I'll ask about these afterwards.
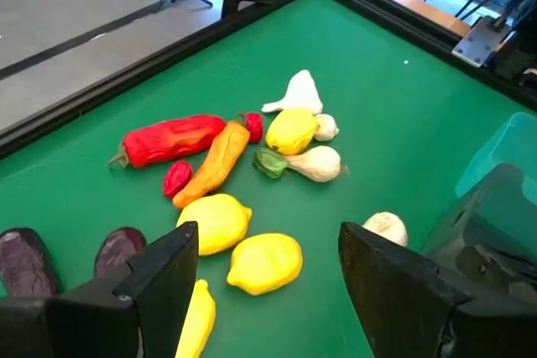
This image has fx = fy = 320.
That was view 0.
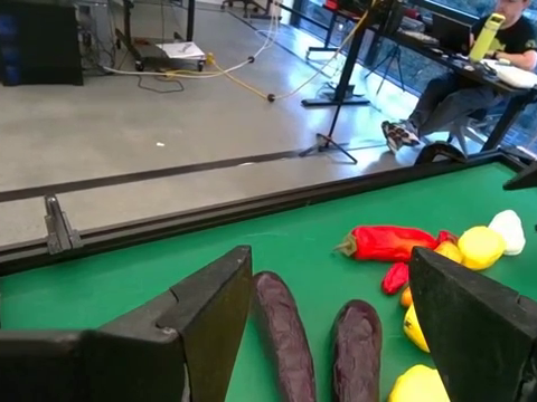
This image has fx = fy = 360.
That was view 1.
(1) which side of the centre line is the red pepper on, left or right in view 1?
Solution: Right.
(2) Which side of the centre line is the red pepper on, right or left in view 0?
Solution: Left.
